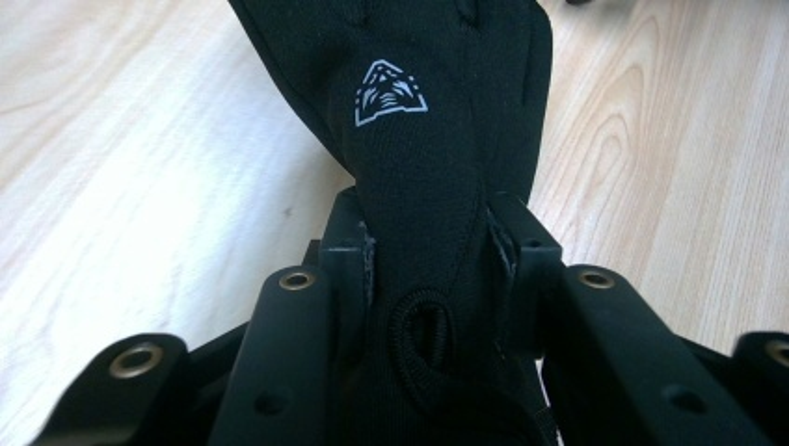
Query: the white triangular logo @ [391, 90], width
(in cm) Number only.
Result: 1.6
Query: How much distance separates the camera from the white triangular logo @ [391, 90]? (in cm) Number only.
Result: 9.6
